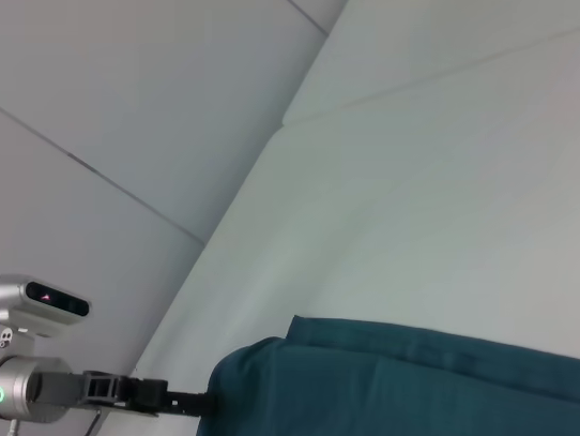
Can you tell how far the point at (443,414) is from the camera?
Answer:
Roughly 15.7 inches
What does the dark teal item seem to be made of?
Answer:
Woven fabric or cloth
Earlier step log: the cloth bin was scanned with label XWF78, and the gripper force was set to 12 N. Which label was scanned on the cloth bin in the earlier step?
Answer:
XWF78
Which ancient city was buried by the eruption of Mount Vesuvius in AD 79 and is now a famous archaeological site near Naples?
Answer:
The city was Pompeii.
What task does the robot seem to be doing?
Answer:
It seems to be gripping or handling a piece of cloth, perhaps to fold or straighten it.
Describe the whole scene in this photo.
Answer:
A robot arm with a dark gripper and a camera-like unit reaches in from the lower left towards a dark teal piece of fabric. The fabric lies on a plain, pale surface. Light grey panels with thin dark seams fill the upper left.
